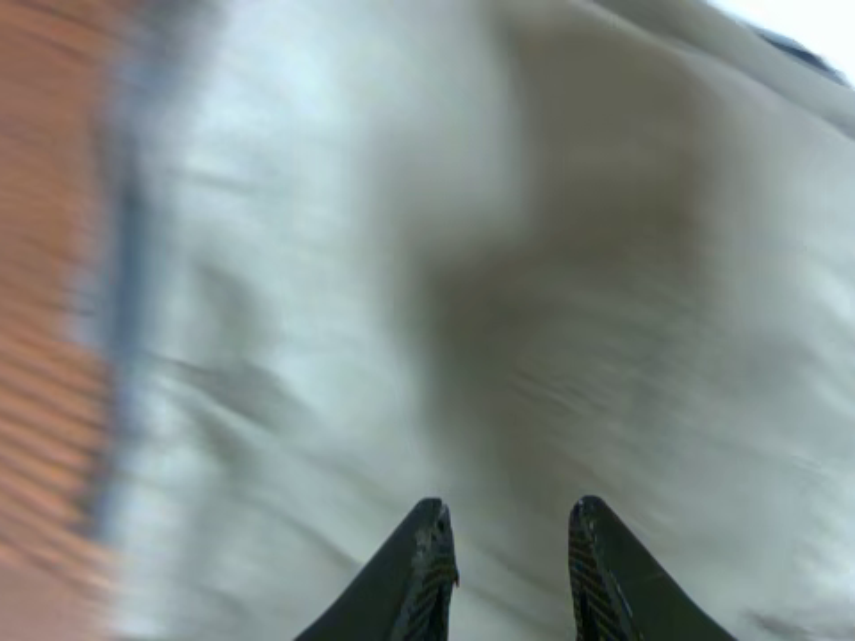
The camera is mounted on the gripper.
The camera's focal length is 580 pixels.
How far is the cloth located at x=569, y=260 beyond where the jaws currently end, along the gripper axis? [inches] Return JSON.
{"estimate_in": 7.0}
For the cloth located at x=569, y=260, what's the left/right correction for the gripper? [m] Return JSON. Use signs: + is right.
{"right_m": 0.026}
